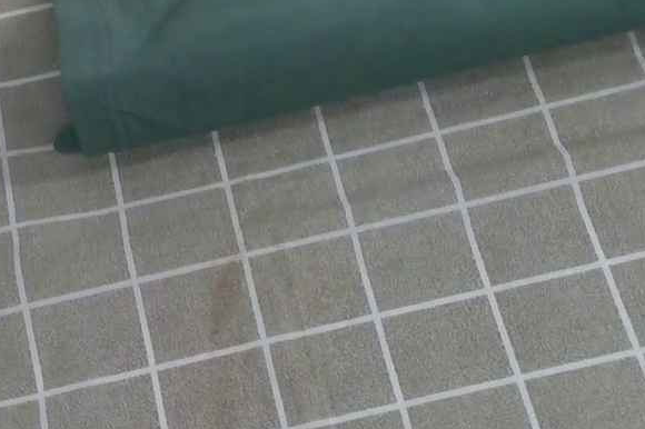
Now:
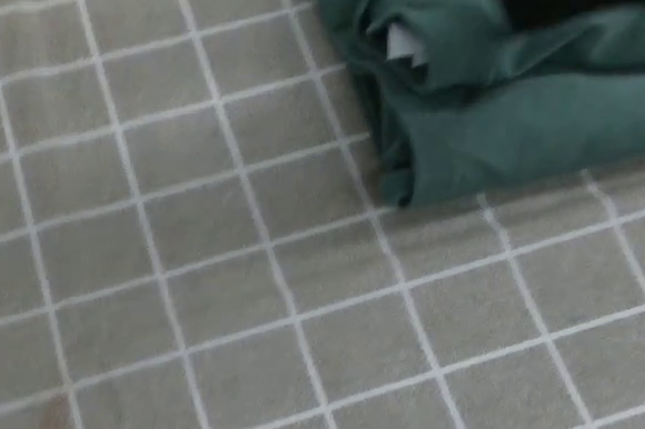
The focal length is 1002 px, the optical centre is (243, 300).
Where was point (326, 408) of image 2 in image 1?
[489, 290]
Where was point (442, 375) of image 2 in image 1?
[607, 266]
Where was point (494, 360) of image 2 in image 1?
out of view
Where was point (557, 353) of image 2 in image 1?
out of view
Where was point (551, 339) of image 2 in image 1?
out of view
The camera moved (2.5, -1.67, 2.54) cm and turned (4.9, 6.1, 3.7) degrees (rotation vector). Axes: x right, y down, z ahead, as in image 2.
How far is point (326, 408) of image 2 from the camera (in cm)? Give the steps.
Same point in image 1: (489, 290)
Lens distortion: small
Without the rotation = (489, 290) rotated by (-4.9, -6.1, -3.7) degrees = (380, 363)
Shift in x = 380 - 326 = 54 px
Pixels from centre = 380 - 243 = 137 px
Depth = (focal length · move right - pixels from centre · move ahead) / shift = (1002 · 2.5 - 137 · 2.54) / 54 = (2505 - 347.98) / 54 = 2157.02 / 54 = 39.9 cm
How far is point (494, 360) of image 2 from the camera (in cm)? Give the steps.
Same point in image 1: out of view, so can't triangulate
Depth ≈ 41.3 cm
